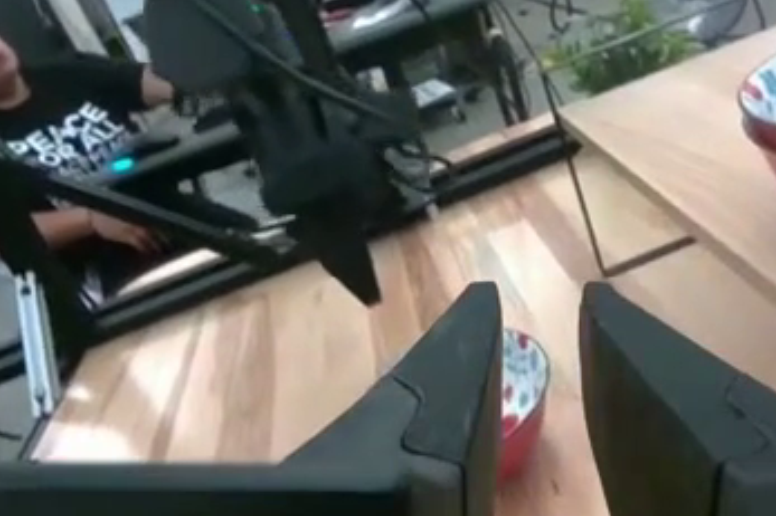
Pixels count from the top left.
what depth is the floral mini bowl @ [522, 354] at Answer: approximately 17.7 inches
